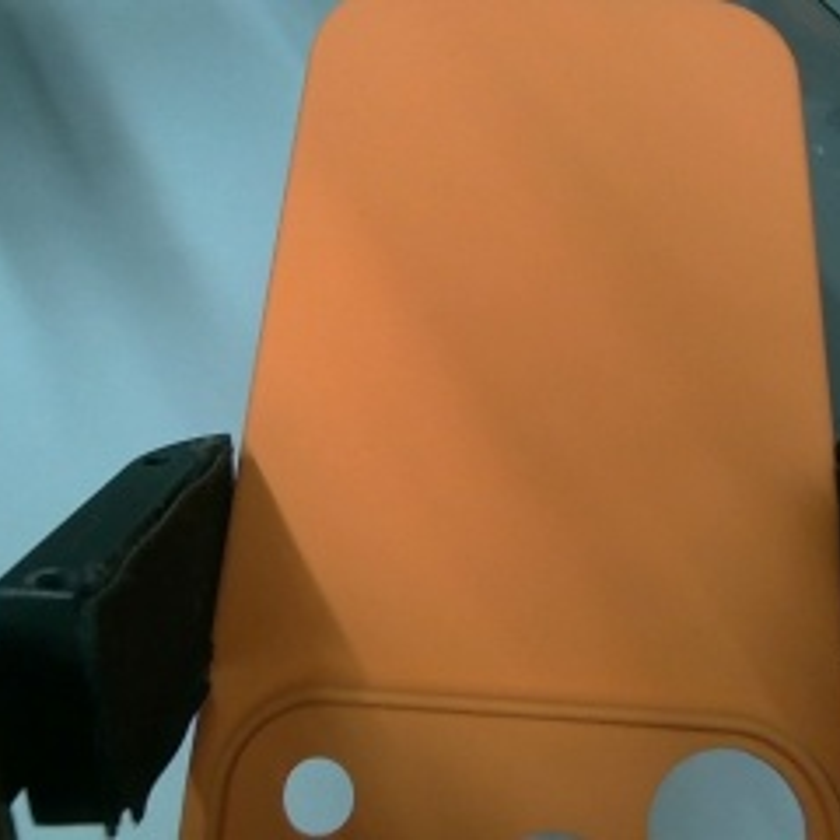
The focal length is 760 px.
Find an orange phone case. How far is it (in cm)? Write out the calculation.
Location: (530, 589)
Endpoints: (250, 420), (827, 420)
Span in pixels = 827 - 250 = 577 px
Real span ~ 6.6 cm
Distance from the camera = focal length * real span / span in pixels = 760 * 6.6 / 577 = 8.7 cm
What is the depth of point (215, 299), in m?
0.211
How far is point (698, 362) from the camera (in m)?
0.087
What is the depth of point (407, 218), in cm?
9.2
